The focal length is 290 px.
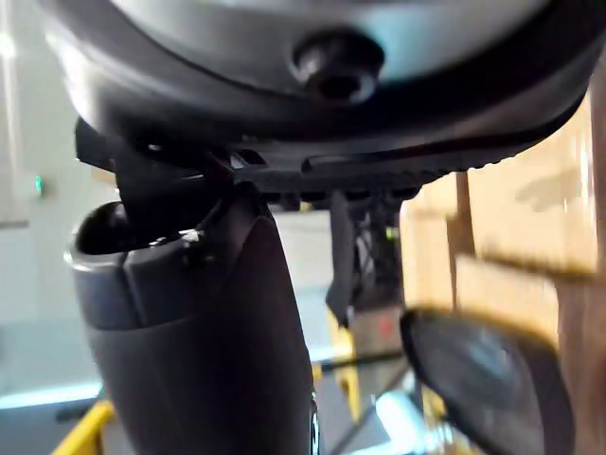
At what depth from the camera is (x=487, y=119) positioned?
0.197ft

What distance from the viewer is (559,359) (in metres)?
0.27

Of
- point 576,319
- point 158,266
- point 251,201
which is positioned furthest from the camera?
point 576,319

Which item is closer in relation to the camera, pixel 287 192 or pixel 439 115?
pixel 439 115

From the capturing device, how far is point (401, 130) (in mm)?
61

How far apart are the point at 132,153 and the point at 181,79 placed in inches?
0.84

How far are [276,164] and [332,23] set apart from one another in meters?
0.03

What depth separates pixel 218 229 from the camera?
0.06 m

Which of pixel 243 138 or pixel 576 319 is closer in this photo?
pixel 243 138

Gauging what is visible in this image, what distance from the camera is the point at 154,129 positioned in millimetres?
58

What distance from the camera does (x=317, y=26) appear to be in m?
0.05

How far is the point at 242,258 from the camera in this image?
0.07 metres

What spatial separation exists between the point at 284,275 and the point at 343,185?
0.03 metres

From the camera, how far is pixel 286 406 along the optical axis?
74mm

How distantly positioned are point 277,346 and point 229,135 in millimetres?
51

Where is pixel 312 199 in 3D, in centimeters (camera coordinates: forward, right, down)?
(8.9, 0.1, -1.0)

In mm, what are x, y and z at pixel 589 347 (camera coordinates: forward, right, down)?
(253, 252, 104)

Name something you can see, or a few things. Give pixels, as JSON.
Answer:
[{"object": "dark oval housing", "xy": [483, 380]}]
